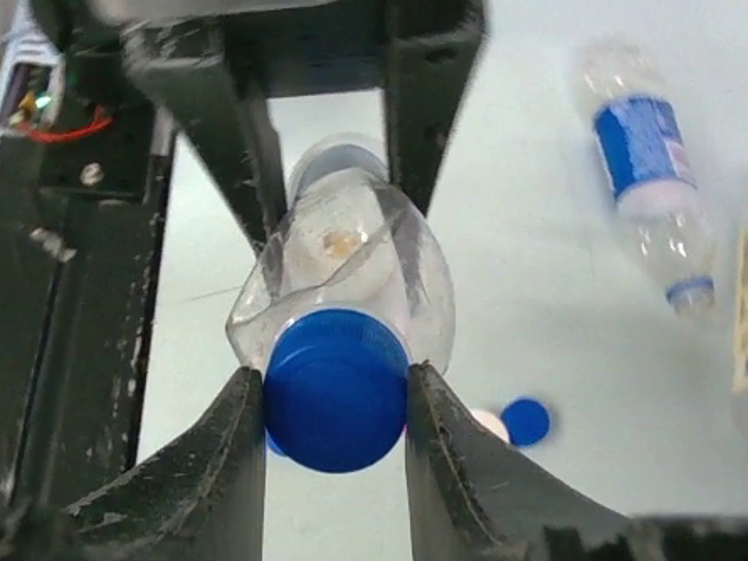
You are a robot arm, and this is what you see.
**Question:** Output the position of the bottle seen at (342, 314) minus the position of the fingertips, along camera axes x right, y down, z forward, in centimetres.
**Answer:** [0.1, -1.3, -0.6]

